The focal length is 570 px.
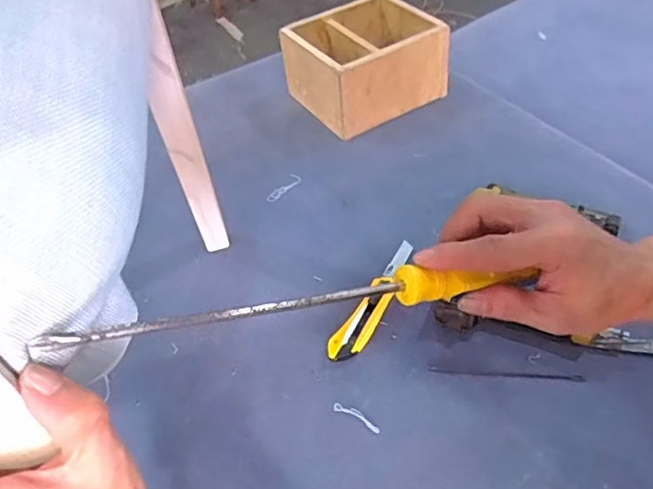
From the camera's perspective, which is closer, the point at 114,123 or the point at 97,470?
the point at 97,470

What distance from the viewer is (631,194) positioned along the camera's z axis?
0.810 m

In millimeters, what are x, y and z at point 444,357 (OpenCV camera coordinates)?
(135, 128, 652)

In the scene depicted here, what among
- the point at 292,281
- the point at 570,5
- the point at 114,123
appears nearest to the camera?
the point at 114,123

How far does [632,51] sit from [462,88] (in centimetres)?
36.4

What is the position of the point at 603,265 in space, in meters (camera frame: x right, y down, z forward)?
(0.160, 0.012, 0.332)

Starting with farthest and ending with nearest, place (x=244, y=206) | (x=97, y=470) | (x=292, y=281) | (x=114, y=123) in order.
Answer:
(x=244, y=206)
(x=292, y=281)
(x=114, y=123)
(x=97, y=470)

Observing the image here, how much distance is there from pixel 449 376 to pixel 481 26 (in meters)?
0.892

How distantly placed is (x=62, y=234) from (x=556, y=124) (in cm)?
87.1

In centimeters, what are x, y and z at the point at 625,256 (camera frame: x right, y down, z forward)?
(18.2, 0.8, 35.1)

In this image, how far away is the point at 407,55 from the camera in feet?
3.035

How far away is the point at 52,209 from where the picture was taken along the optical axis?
24.7 cm

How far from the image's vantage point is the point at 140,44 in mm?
384

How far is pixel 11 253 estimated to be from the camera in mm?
226

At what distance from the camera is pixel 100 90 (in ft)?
0.976

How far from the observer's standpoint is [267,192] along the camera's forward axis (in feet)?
2.877

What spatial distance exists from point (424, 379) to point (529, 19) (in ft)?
3.143

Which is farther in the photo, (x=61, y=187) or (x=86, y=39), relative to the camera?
(x=86, y=39)

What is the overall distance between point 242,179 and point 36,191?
649 mm

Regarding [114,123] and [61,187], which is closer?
[61,187]

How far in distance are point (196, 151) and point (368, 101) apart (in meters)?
0.368

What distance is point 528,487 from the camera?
0.551m

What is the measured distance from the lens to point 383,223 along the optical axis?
0.808m
